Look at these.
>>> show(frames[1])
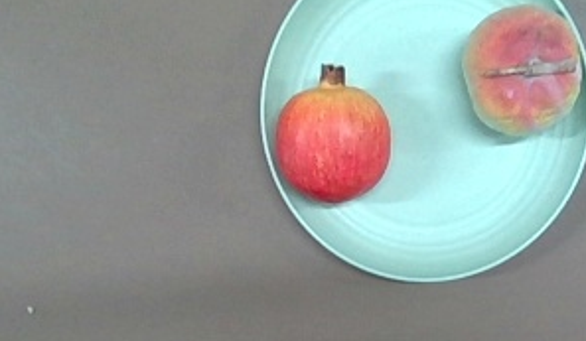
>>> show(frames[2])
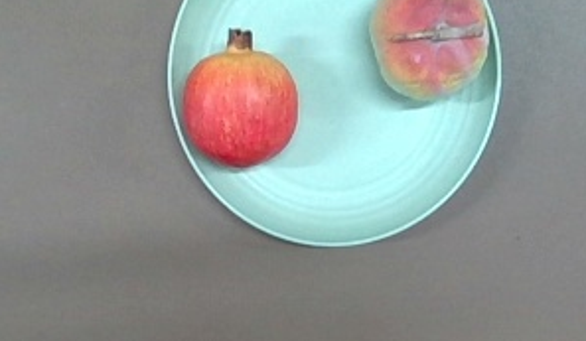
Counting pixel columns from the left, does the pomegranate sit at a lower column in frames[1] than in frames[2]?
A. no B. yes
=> A.
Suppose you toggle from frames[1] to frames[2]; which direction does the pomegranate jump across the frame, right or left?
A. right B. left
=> B.
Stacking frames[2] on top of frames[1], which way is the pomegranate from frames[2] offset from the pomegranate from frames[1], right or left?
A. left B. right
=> A.
